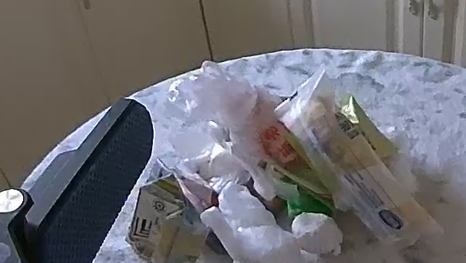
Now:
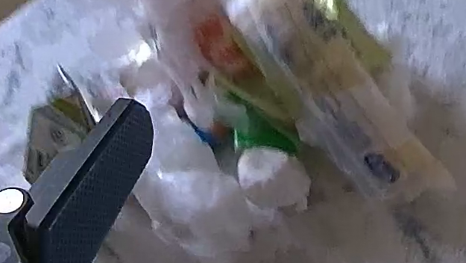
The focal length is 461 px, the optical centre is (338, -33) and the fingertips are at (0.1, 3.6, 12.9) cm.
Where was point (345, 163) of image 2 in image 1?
[366, 217]
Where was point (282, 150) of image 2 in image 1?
[323, 213]
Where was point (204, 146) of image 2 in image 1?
[267, 212]
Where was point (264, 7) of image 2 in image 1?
[310, 118]
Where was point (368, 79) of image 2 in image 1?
[381, 163]
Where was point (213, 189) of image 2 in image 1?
[278, 237]
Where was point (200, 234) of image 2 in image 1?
out of view
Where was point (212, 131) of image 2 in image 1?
[273, 202]
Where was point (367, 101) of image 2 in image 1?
[380, 176]
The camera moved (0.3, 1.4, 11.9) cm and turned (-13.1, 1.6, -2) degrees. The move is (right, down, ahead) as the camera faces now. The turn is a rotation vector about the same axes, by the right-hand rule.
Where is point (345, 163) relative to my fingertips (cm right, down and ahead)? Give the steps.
Same point in image 1: (366, 217)
Lens distortion: too large to triangulate
Depth by eye ≈ 20.5 cm
Right of the camera ≈ 0.3 cm
Down from the camera ≈ 9.3 cm
Offset = (right, down, depth) − fingertips = (0.3, 9.3, 20.5) − (0.1, 3.6, 12.9) = (0.2, 5.7, 7.6) cm
Is that point where the fingertips would close? no
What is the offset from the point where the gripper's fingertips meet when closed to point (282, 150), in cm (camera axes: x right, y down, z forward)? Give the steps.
Same point in image 1: (323, 213)
Lens distortion: too large to triangulate
Depth by eye ≈ 22.9 cm
Right of the camera ≈ -2.9 cm
Down from the camera ≈ 9.7 cm
Offset = (right, down, depth) − fingertips = (-2.9, 9.7, 22.9) − (0.1, 3.6, 12.9) = (-3.0, 6.1, 10.0) cm
Is that point where the fingertips would close? no
